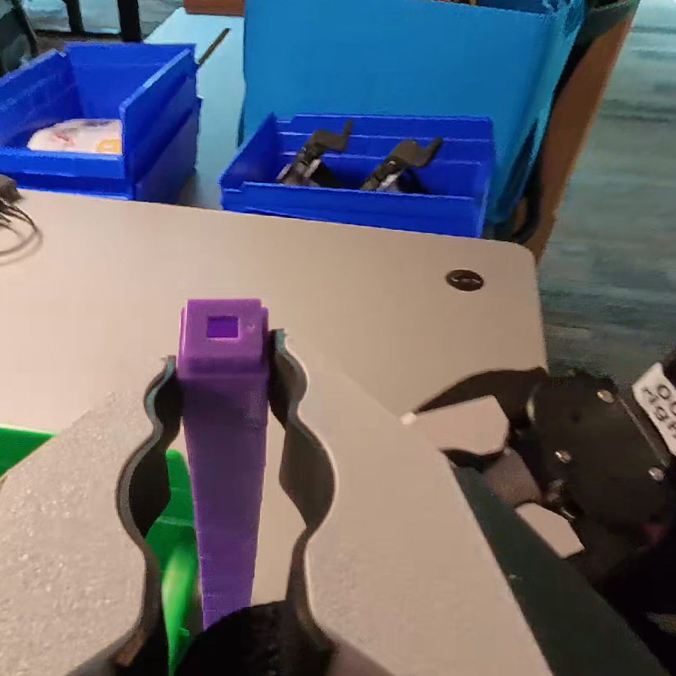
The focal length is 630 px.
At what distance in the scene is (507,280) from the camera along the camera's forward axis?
0.627m

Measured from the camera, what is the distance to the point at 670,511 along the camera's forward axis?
0.289 metres

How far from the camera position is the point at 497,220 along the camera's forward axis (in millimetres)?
930

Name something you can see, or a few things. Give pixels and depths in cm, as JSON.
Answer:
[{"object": "purple bar", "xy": [229, 473], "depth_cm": 15.6}, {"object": "grey table", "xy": [39, 320], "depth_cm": 51.9}]

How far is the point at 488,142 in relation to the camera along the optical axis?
2.746ft

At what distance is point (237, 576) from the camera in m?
0.209
